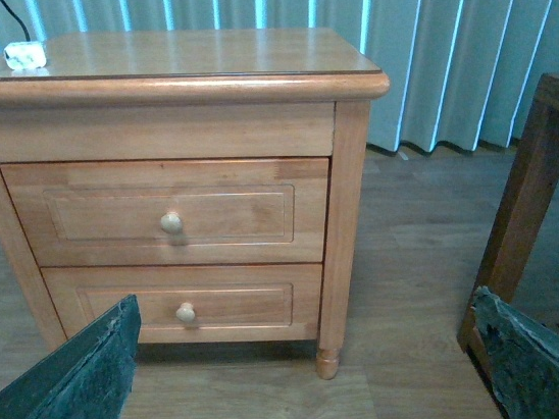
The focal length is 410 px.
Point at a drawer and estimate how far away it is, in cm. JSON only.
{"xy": [239, 211], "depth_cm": 49.0}
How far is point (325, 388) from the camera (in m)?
0.66
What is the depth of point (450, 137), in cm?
158.3
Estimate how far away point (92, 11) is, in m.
1.22
